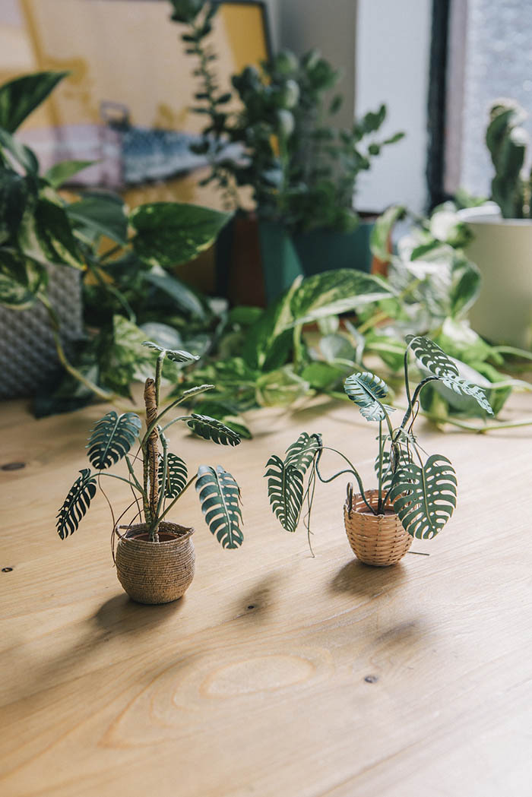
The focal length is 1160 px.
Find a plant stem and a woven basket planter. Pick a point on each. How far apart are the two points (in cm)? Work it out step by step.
Plant stem: pixel (150, 457), depth ≈ 62.4 cm
Woven basket planter: pixel (375, 532), depth ≈ 65.0 cm
Difference across the image ≈ 13.1 cm
Depth difference = 65.0 - 62.4 = 2.6 cm
Distance = √(difference across the image² + depth difference²) = √(13.1² + 2.6²) = 13.4 cm
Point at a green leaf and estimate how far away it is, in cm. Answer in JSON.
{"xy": [335, 294], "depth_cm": 91.4}
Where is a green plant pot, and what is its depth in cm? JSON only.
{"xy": [335, 249], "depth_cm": 118.3}
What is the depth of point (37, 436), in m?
0.901
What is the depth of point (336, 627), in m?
0.611
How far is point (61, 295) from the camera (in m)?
1.007
